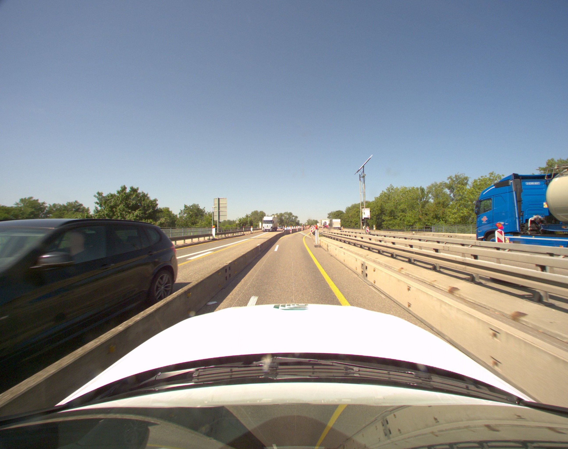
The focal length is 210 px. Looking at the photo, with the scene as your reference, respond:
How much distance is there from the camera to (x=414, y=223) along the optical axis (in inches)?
1792

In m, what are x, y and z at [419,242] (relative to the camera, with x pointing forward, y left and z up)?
(7.17, -4.44, -0.63)

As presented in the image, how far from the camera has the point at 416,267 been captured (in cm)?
683

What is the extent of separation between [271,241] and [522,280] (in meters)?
14.8

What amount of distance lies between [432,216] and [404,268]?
123 ft

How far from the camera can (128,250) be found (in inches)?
126

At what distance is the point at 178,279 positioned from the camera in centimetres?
474

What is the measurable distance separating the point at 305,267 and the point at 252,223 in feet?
207

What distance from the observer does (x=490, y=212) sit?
1170 cm

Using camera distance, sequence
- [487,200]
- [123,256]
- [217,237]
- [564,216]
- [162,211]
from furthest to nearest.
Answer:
1. [162,211]
2. [217,237]
3. [487,200]
4. [564,216]
5. [123,256]

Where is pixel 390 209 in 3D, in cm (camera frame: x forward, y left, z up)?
(5460, -2643, 351)

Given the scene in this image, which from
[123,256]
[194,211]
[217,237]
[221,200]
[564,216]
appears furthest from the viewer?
[194,211]

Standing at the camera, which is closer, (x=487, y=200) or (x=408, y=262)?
(x=408, y=262)

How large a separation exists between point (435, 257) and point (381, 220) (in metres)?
56.9

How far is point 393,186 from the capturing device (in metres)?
57.0

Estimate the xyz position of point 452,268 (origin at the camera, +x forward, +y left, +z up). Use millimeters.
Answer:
(6416, -4977, -1359)

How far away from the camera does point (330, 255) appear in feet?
34.4

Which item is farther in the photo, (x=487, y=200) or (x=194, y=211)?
(x=194, y=211)

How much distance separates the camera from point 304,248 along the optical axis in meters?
13.8

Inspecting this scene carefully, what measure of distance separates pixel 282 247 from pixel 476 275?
34.6 ft

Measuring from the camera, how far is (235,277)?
631 cm

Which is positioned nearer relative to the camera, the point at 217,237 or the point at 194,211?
the point at 217,237

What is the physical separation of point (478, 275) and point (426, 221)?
38.5 metres
